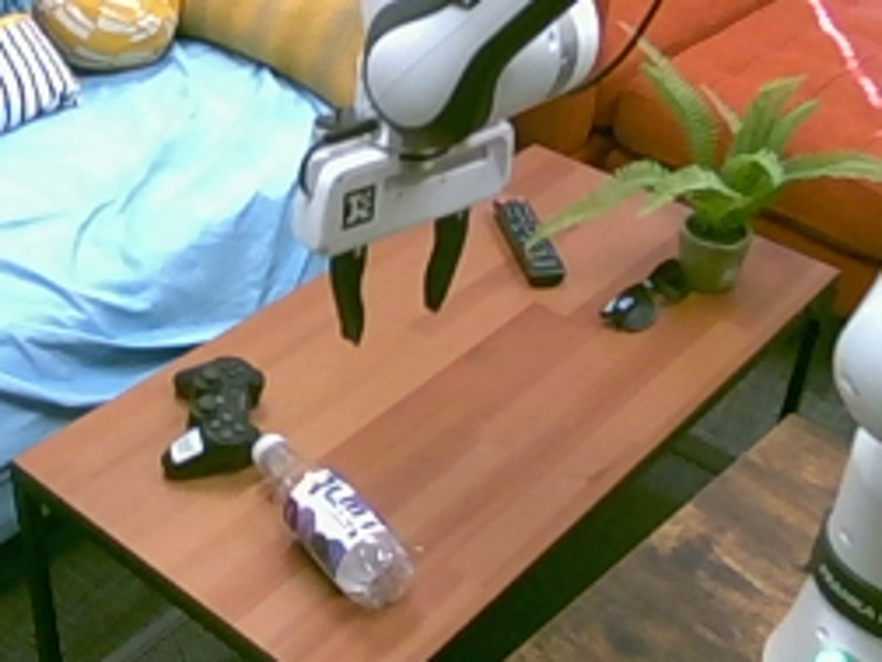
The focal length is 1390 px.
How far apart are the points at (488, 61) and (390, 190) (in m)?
0.228
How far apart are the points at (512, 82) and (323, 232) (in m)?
0.205
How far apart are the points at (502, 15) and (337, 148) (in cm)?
22.3
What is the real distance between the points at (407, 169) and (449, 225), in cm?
8.7
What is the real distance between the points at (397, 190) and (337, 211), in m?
0.058
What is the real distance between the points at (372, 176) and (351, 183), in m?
0.020
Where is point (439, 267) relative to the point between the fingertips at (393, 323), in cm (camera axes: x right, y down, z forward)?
3.7, -4.6, -0.6
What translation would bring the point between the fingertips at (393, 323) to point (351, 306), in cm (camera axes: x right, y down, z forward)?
-3.7, -1.5, -5.4
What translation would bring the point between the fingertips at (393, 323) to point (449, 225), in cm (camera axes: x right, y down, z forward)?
4.3, -8.0, -2.9
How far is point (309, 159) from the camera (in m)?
1.009
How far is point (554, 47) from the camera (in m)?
0.914
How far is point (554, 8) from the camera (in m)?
0.809
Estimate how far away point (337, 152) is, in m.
1.023
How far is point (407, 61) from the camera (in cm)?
87.0
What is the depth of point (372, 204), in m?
1.049
